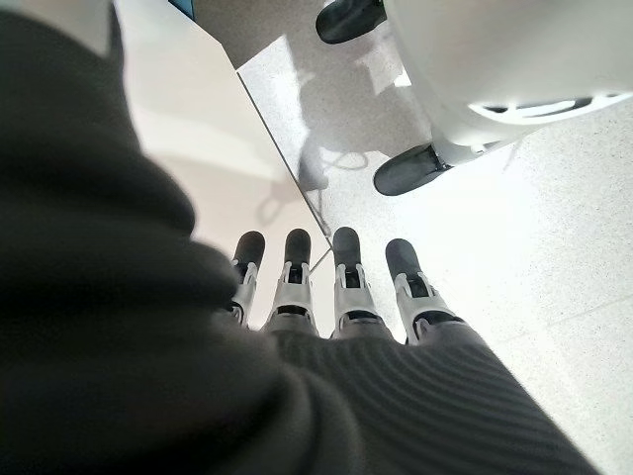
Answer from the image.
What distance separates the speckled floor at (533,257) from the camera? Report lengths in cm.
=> approximately 50.3 cm
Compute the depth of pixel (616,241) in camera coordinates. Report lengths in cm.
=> approximately 45.9 cm
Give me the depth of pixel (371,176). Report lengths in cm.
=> approximately 55.3 cm
